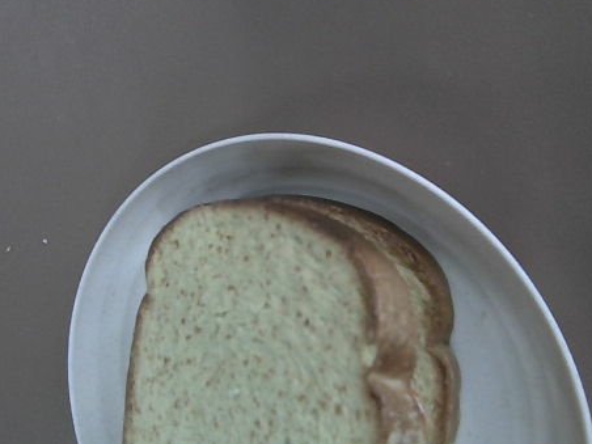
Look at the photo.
Prompt: Is the point at x=225, y=62 nearer the camera than the stacked slices at x=266, y=368, or is it the reverse?
Response: The stacked slices at x=266, y=368.

Prompt: Distance of the stacked slices at x=266, y=368 relative to the plate at x=516, y=355 (centimeters)?
Response: 8.3 centimeters.

Prompt: In this image, which is closer: the point at x=208, y=39 or the point at x=436, y=195?
Response: The point at x=436, y=195.

Prompt: Checking: how far is the point at x=423, y=364 from the point at x=338, y=431 (centimeters)?
Response: 3.6 centimeters.

Prompt: Work out how far the plate at x=516, y=355 is from the camera's viewpoint. Measure in centimeters.
Response: 19.7 centimeters.

